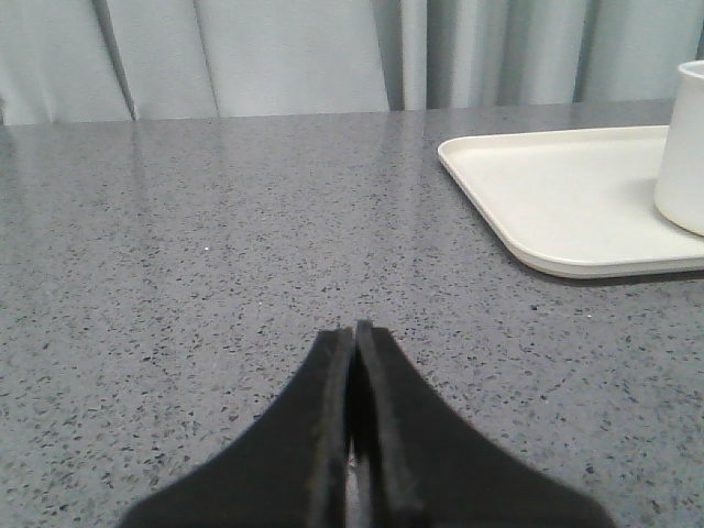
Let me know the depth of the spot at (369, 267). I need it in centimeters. 29.3 cm
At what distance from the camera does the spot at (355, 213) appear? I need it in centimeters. 35.7 cm
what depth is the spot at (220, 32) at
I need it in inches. 21.8 in
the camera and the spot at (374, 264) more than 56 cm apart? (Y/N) N
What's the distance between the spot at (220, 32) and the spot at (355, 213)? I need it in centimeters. 31.0 cm
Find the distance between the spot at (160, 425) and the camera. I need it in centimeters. 19.6 cm
